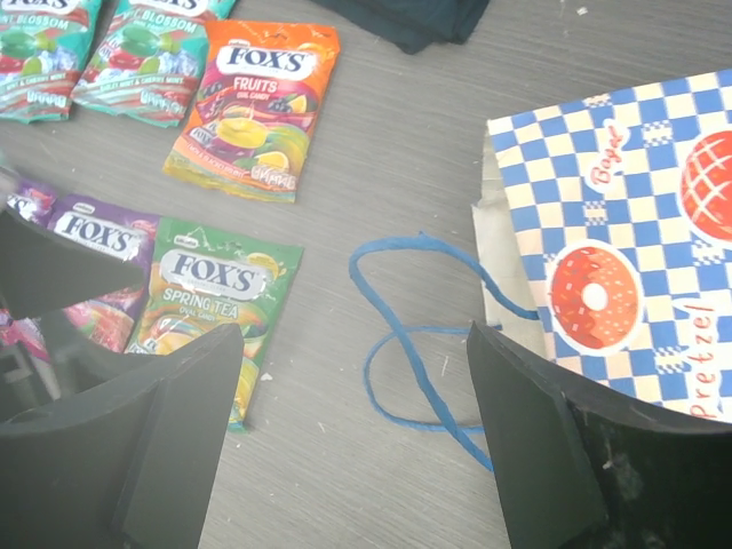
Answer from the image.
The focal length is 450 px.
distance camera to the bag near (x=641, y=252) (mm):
204
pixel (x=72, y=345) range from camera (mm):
162
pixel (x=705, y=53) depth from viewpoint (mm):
361
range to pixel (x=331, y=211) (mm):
405
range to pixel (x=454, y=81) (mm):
400
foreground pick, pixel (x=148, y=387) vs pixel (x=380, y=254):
pixel (x=148, y=387)
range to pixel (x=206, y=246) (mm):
405
